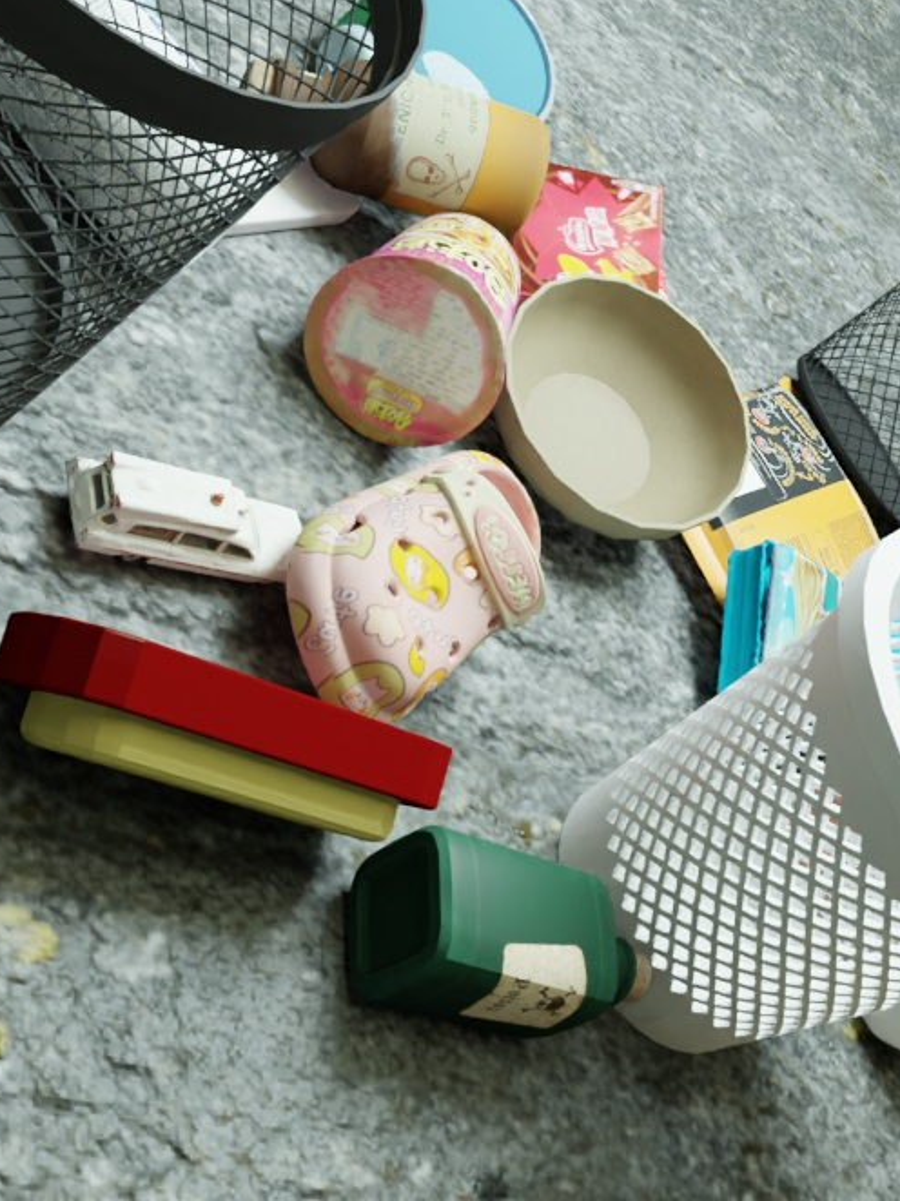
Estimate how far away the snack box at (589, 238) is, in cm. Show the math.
Edges: (512, 238), (663, 238)
Real span ~ 8.9 cm
Span in the image = 663 - 512 = 151 px
Focal length ~ 1660 px
Depth = focal length * real span / span in the image = 1660 * 8.9 / 151 = 97.8 cm
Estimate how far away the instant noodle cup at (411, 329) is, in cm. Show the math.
Edges: (420, 219), (420, 447)
Real span ~ 11.2 cm
Span in the image = 447 - 219 = 228 px
Depth = focal length * real span / span in the image = 1660 * 11.2 / 228 = 81.5 cm
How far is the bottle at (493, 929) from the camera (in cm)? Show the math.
Edges: (344, 919), (645, 978)
Real span ~ 12.2 cm
Span in the image = sqrt((645 - 344)**2 + (978 - 919)**2) = 307 px
Depth = focal length * real span / span in the image = 1660 * 12.2 / 307 = 66.0 cm
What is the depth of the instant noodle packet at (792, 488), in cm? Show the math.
Edges: (744, 394), (846, 574)
Real span ~ 12.6 cm
Span in the image = sqrt((846 - 744)**2 + (574 - 394)**2) = 207 px
Depth = focal length * real span / span in the image = 1660 * 12.6 / 207 = 101.0 cm
